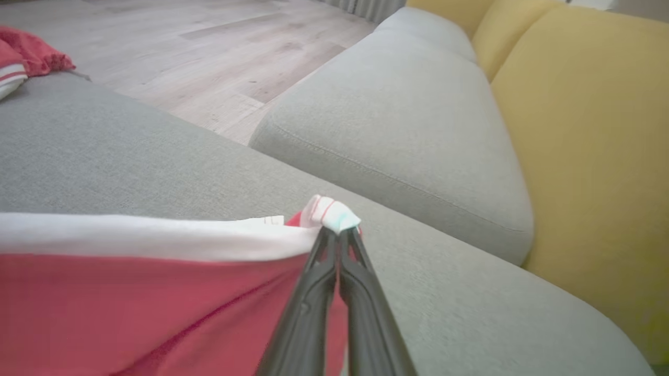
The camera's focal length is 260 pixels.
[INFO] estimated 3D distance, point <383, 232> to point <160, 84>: 119.0 cm.
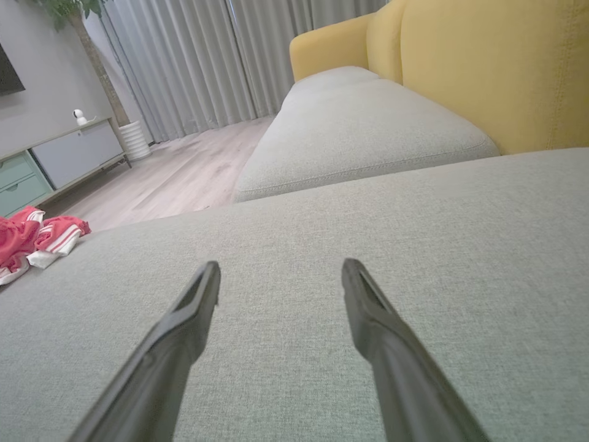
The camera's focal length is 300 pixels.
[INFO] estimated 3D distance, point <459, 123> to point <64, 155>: 260.5 cm.
